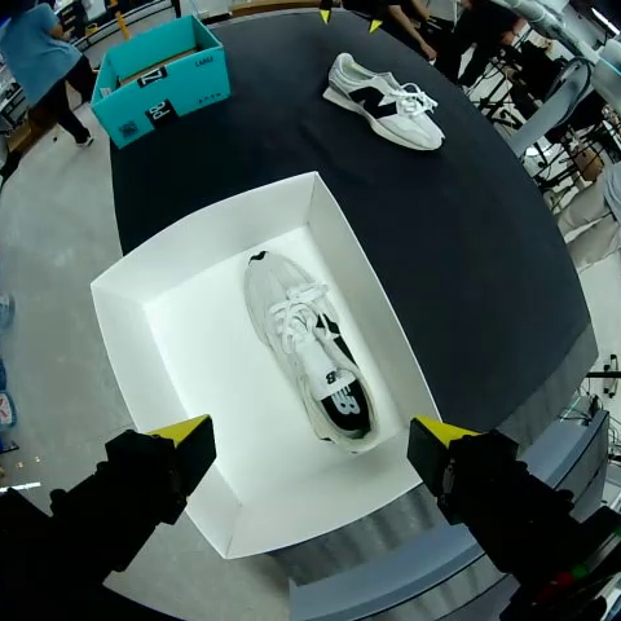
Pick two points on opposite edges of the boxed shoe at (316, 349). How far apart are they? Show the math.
Physical span ~ 8.5 cm
Edge pixels: (280, 364), (343, 338)
Span in pixels = sqrt((343 - 280)**2 + (364 - 338)**2) = 68 px
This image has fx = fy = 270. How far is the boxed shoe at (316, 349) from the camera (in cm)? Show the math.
Depth = focal length * physical span / span in pixels = 270 * 8.5 / 68 = 33.8 cm
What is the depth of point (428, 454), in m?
0.090
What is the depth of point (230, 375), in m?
0.384
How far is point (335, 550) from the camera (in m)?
0.362
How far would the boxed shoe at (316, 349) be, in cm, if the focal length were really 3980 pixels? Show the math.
Depth = focal length * physical span / span in pixels = 3980 * 8.5 / 68 = 497.5 cm
